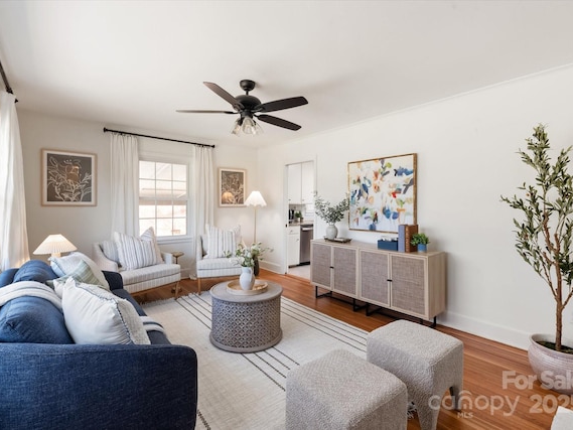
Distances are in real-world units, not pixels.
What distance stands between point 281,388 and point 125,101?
3440mm

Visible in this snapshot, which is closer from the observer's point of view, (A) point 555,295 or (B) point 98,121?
(A) point 555,295

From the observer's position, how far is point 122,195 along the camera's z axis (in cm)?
434

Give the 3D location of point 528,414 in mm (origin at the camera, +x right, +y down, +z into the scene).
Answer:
(1595, 1317, 1896)

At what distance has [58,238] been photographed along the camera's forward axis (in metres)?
3.37

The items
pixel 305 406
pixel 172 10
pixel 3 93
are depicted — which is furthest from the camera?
pixel 3 93

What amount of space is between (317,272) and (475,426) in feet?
8.21

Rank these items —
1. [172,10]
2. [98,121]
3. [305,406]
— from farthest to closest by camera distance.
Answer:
1. [98,121]
2. [172,10]
3. [305,406]

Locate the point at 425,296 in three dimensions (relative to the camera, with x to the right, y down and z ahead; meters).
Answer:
(1.45, 0.85, 2.98)

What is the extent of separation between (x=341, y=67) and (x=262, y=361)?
2.66 meters

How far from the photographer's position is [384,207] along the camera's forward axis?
12.4 feet

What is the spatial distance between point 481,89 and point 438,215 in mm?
1368

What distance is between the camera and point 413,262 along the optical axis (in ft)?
10.1

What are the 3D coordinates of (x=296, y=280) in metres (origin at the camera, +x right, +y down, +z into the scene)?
(0.18, 1.17, 5.08)

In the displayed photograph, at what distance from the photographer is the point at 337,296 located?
4191 millimetres

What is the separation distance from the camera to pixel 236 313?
261 centimetres

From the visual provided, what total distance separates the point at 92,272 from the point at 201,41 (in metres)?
2.07

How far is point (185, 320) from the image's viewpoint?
3.30 m

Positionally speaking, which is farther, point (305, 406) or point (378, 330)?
point (378, 330)

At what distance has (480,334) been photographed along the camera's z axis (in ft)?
9.83

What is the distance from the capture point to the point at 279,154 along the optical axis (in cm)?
555

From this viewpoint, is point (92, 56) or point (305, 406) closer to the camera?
point (305, 406)

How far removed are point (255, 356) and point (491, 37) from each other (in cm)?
312
